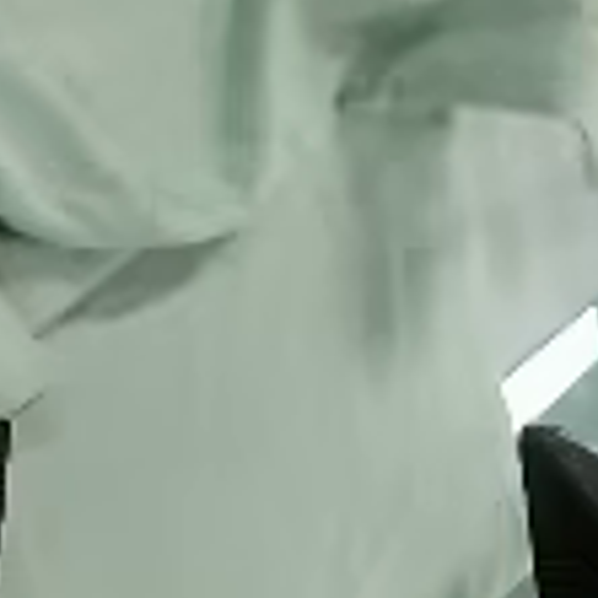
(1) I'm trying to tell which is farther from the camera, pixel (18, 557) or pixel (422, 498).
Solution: pixel (422, 498)
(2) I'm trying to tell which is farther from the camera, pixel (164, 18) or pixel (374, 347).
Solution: pixel (374, 347)
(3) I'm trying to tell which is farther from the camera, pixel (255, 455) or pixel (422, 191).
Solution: pixel (422, 191)
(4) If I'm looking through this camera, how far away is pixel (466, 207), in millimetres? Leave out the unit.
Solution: 616
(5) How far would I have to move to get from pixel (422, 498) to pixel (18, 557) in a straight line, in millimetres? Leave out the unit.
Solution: 232
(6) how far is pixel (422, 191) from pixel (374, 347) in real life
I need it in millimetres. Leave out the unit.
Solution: 84
